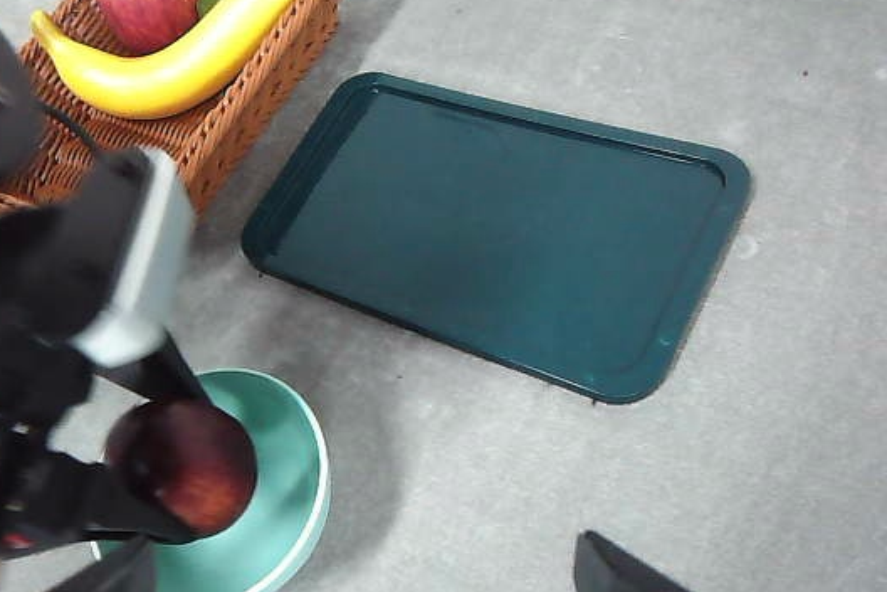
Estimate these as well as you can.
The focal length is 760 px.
<question>Determine the length of the dark green tray. In cm, please.</question>
<answer>26.8</answer>
<question>What distance separates the teal bowl from the camera in cm?</question>
<answer>36.1</answer>
<question>Report the depth value at the basket. In cm, please.</question>
<answer>44.8</answer>
